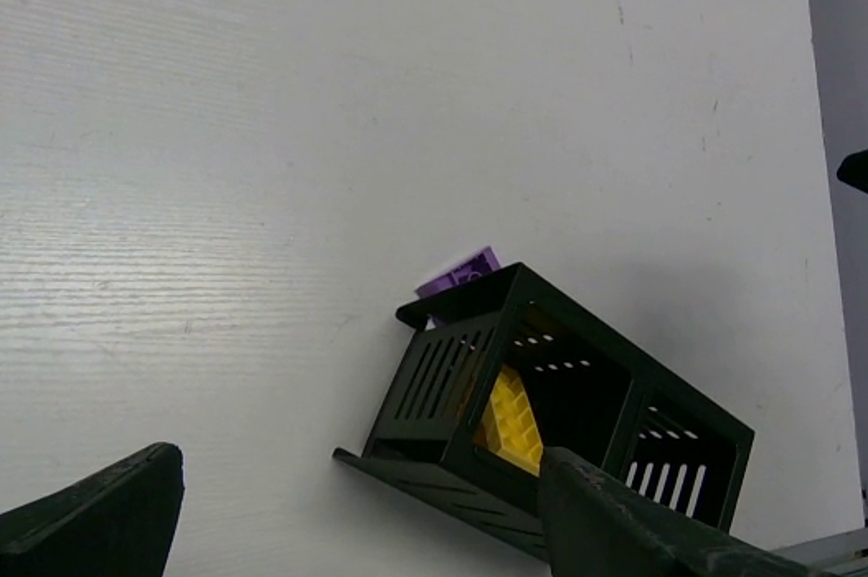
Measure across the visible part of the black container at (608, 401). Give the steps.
Physical span ≈ 20.8 cm
Edge pixels: (407, 350), (733, 510)
Span in the image = √((733 - 407)² + (510 - 350)²) = 363 px
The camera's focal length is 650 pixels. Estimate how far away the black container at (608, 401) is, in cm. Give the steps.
Distance = focal length × physical span / span in the image = 650 × 20.8 / 363 = 37.2 cm
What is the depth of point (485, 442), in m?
0.328
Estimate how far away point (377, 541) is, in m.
0.409
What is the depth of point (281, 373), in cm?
38.9
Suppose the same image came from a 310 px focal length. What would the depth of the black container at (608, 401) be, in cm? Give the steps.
Distance = focal length × physical span / span in the image = 310 × 20.8 / 363 = 17.8 cm
